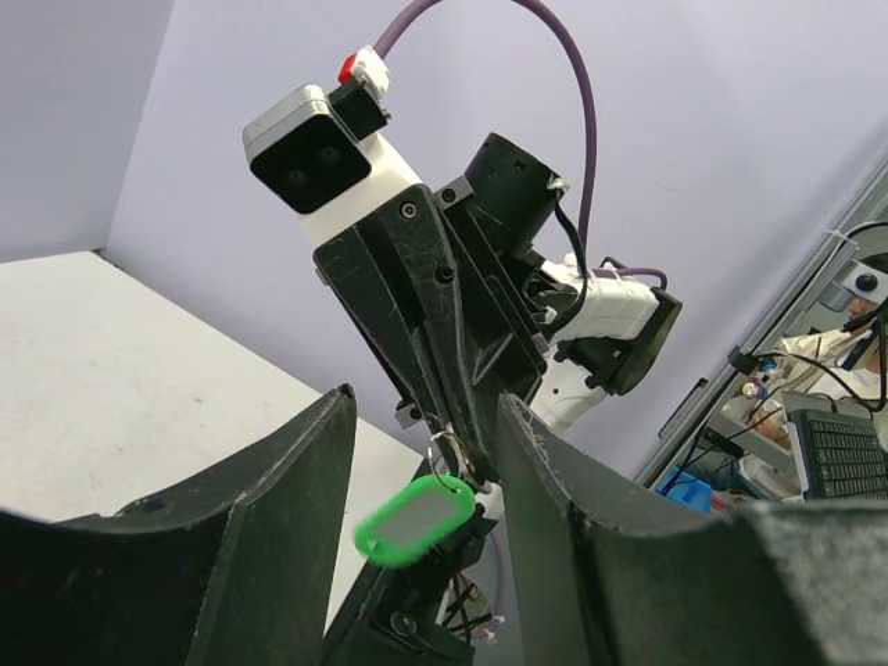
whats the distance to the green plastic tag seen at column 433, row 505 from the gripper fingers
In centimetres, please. About 3.5 cm
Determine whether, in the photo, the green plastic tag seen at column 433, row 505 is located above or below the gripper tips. Below
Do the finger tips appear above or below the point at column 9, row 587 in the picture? Above
